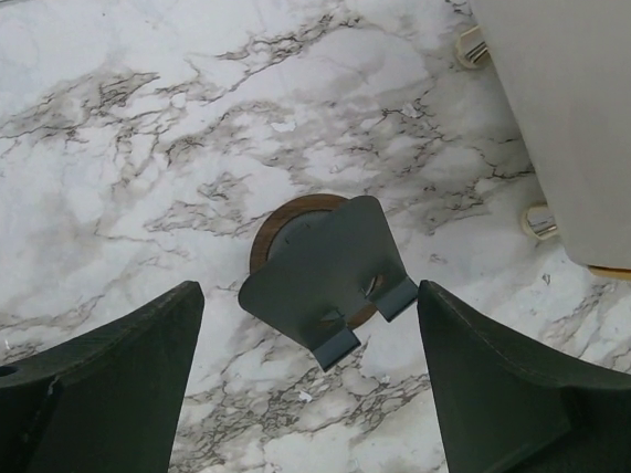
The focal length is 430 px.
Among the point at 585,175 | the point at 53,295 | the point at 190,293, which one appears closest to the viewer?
the point at 190,293

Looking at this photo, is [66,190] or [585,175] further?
[66,190]

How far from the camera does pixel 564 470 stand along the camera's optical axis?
61mm

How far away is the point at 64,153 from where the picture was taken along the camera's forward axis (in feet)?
0.933

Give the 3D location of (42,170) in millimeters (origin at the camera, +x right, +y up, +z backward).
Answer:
(-176, 43, -283)

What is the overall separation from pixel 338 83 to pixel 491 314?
190mm

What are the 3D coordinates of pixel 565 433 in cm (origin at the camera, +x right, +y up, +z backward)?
(3.3, -2.6, -5.6)

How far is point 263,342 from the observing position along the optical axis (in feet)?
0.942

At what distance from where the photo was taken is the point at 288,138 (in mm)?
291

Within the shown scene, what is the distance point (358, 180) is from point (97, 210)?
172 mm

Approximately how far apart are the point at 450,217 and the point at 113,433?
0.251m

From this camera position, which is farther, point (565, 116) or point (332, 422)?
point (332, 422)

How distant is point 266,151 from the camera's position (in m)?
0.290

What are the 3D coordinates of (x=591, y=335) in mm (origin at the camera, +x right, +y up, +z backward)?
(196, -70, -298)

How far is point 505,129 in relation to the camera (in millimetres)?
298

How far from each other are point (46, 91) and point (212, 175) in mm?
120

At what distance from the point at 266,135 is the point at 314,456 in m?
0.217

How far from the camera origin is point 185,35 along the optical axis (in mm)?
290

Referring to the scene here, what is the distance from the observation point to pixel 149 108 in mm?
288

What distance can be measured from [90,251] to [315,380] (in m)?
0.169

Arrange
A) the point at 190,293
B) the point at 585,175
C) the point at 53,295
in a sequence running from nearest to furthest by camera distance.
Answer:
1. the point at 190,293
2. the point at 585,175
3. the point at 53,295

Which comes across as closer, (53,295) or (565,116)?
(565,116)

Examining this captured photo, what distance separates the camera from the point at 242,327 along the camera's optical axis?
28.7 cm
